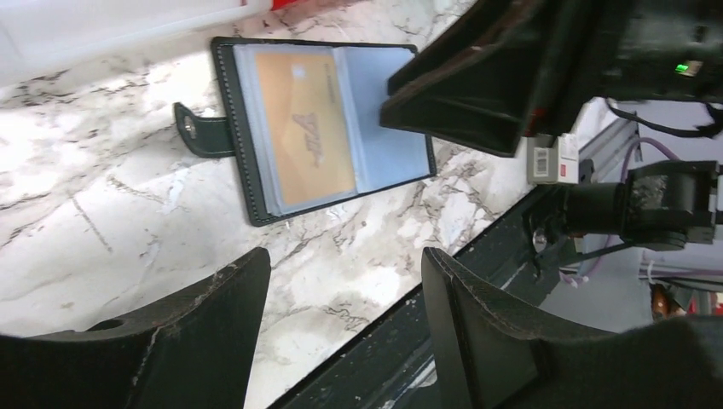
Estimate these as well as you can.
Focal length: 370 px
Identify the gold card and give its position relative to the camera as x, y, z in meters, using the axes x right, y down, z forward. -0.042, -0.082, 0.227
